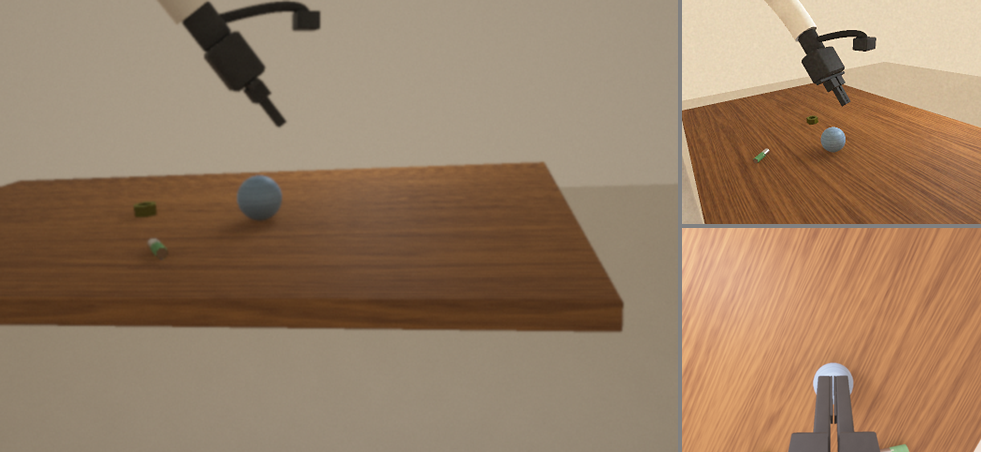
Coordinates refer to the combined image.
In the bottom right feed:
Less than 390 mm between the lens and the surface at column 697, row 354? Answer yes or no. Yes
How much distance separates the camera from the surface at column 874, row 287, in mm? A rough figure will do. 241 mm, roughly.
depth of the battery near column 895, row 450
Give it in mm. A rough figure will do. It's roughly 253 mm from the lens.
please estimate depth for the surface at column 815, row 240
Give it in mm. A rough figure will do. I'd estimate 233 mm.
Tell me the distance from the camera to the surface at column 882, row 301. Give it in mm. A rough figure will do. About 243 mm from the camera.
